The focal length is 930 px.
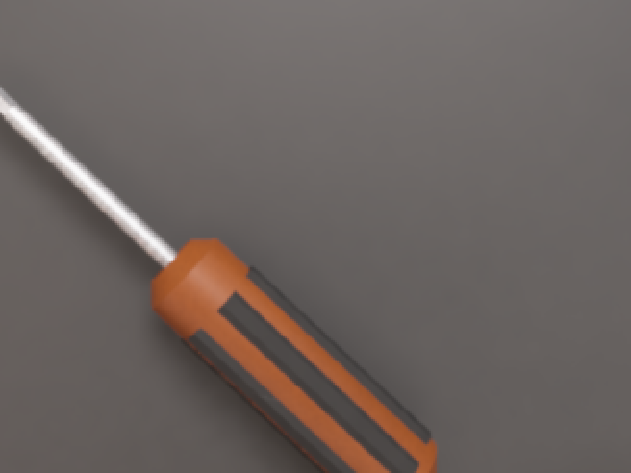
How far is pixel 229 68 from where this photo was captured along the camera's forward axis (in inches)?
6.00

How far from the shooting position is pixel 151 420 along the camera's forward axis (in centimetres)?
16.1

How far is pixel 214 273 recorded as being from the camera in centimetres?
14.3

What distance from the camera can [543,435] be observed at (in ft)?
0.538

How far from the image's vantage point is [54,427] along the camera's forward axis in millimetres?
161

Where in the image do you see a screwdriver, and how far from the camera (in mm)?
(262, 347), 143 mm

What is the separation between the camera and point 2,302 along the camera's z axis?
0.515 feet
